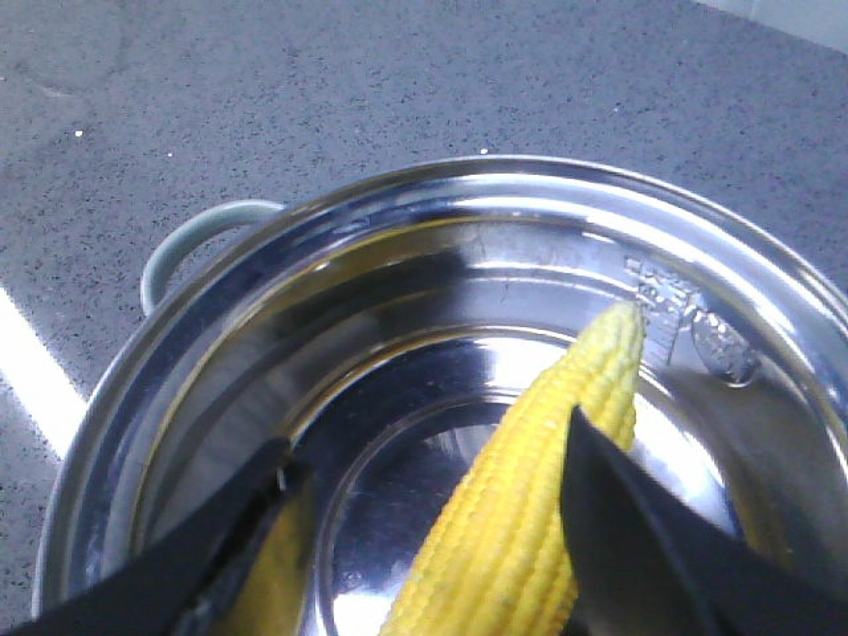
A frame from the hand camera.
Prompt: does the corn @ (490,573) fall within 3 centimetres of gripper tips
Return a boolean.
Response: false

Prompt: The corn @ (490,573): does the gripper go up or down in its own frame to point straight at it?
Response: down

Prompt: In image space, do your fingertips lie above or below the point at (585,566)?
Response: above

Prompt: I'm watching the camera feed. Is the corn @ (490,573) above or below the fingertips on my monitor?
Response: below

